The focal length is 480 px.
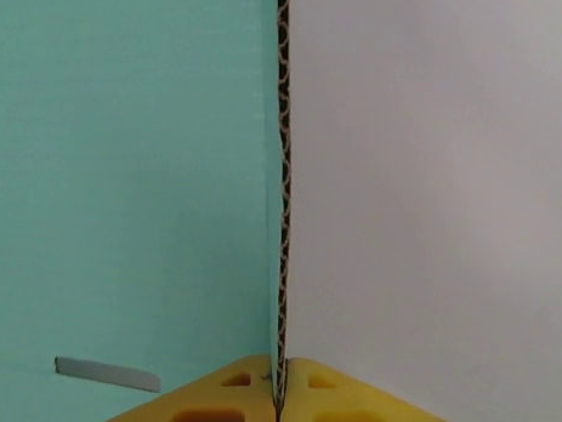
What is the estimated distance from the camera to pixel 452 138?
187 mm

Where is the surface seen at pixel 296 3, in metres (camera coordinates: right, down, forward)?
(0.006, -0.081, 0.182)

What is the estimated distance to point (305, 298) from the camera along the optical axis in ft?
0.560

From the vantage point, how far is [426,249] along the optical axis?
7.09 inches

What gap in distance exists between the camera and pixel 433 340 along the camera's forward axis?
177 millimetres

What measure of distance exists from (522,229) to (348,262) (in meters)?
0.073

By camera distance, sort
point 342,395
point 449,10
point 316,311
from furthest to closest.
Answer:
point 449,10 → point 316,311 → point 342,395

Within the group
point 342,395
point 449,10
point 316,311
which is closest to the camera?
point 342,395

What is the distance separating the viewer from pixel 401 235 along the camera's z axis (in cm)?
17.9

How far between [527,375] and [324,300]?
85mm

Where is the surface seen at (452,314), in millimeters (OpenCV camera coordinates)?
(65, 39, 179)

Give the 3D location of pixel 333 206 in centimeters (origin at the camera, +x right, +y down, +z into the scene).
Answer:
(1.9, -0.2, 17.6)

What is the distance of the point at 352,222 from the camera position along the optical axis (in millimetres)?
177

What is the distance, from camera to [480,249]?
184mm

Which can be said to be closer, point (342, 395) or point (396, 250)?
point (342, 395)

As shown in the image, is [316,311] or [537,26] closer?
[316,311]

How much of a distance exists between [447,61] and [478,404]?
0.134 metres

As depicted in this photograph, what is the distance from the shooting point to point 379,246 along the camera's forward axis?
0.581ft

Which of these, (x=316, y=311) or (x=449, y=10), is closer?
(x=316, y=311)

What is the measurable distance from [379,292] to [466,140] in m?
0.071

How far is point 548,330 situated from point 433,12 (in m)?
0.135

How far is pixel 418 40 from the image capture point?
0.189 metres
